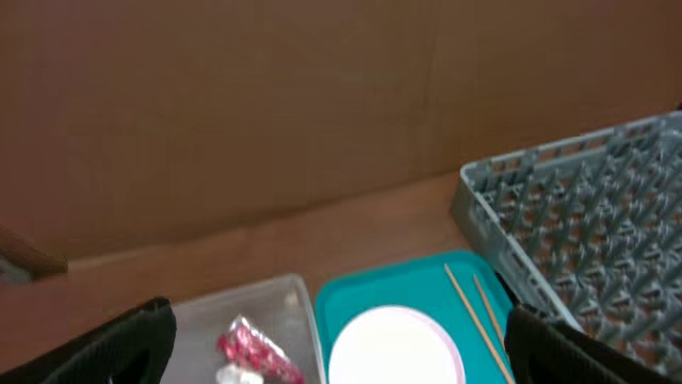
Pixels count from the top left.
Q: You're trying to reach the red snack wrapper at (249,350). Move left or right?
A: Left
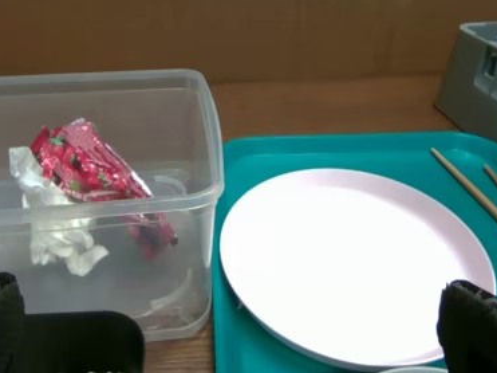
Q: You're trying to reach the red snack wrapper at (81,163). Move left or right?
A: Left
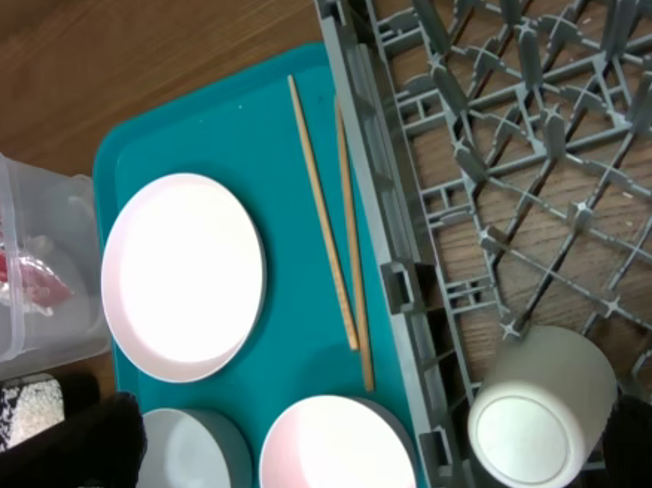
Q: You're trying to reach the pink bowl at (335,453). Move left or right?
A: Left
